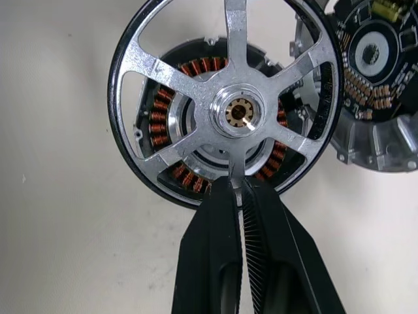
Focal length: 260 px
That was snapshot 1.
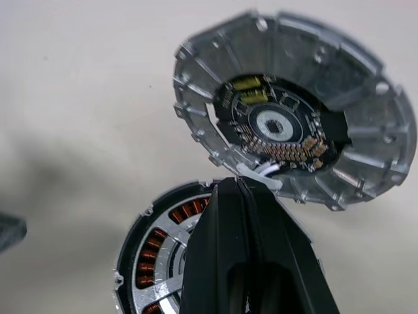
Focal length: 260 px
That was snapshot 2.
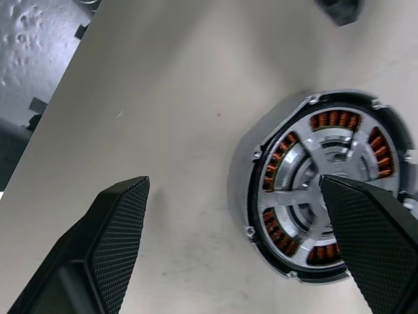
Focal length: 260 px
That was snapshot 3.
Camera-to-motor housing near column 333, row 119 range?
116 millimetres
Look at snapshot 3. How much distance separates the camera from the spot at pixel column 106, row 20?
114 millimetres
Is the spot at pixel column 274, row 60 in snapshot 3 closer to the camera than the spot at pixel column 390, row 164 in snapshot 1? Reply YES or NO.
NO
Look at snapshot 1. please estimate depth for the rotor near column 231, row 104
89 millimetres
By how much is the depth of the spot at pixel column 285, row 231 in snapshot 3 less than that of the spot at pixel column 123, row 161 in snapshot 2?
66 millimetres
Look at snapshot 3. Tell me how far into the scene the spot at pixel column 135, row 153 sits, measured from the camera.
124 millimetres
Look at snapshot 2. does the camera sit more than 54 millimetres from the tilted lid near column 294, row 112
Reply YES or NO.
YES
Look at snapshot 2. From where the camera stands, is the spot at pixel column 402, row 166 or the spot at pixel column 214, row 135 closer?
the spot at pixel column 402, row 166
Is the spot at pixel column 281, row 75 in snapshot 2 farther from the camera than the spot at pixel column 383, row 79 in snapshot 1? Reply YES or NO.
NO
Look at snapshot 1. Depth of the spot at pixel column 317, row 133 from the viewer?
109 millimetres
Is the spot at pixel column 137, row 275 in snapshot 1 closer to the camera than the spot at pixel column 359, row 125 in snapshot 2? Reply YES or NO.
NO
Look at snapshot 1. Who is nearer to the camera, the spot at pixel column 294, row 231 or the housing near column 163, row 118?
the spot at pixel column 294, row 231
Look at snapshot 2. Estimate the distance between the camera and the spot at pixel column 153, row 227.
123 millimetres
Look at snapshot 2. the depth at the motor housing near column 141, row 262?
117 millimetres
